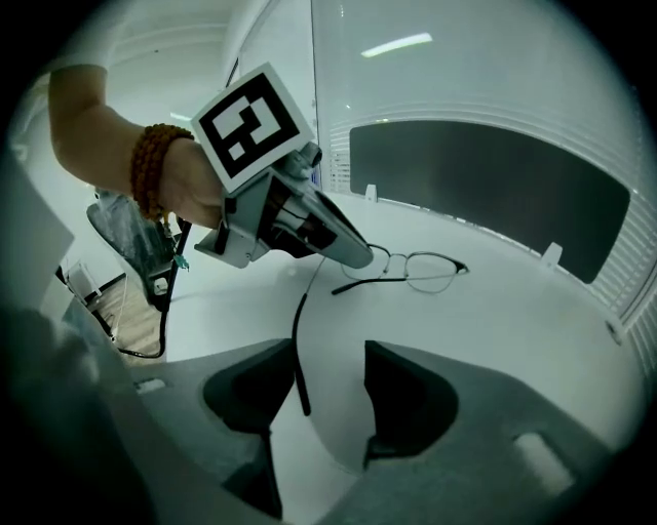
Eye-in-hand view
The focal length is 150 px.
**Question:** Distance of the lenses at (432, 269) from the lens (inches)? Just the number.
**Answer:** 7.9

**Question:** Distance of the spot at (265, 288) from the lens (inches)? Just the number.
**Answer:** 7.0

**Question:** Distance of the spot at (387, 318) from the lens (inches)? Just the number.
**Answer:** 5.6

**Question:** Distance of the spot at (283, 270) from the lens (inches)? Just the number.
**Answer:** 8.1

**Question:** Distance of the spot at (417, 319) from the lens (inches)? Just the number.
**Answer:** 5.5

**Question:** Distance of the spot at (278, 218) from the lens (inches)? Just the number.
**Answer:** 5.0

